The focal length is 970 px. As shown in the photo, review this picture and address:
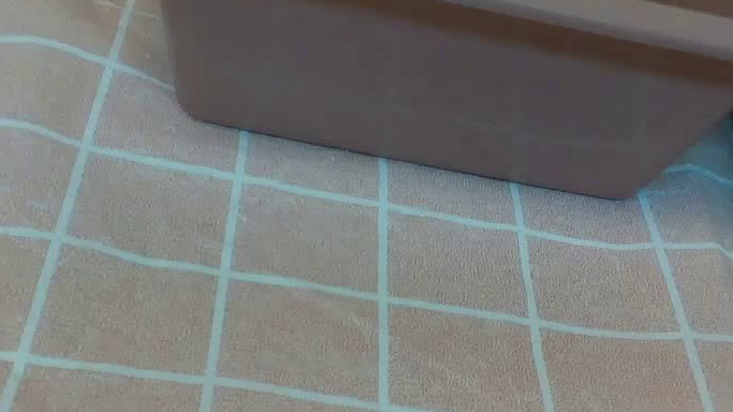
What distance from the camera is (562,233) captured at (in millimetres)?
321

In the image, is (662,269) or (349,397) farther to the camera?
(662,269)

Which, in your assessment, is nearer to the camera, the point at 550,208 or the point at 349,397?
the point at 349,397

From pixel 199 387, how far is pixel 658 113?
15.7 cm

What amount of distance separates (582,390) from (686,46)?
9.8 centimetres

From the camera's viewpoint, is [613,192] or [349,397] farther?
[613,192]

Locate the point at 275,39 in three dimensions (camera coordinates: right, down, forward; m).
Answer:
(-0.026, -0.048, 0.279)

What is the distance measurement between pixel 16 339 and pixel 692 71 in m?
0.197

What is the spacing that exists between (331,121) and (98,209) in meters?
0.078

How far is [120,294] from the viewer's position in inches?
10.26

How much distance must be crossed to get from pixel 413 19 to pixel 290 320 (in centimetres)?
8.9

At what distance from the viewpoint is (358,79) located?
29.1 centimetres

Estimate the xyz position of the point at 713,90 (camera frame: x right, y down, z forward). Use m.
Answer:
(0.099, -0.033, 0.285)

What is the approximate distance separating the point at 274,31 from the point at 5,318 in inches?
4.22

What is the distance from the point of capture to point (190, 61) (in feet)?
0.954

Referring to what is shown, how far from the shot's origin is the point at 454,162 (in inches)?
12.75

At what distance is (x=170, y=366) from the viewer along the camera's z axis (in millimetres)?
249

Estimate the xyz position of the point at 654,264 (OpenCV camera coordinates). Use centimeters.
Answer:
(9.4, 1.9, 32.2)

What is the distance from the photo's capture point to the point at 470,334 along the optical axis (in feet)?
0.924

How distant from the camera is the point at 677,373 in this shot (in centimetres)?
29.0

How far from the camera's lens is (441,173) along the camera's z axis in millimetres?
328
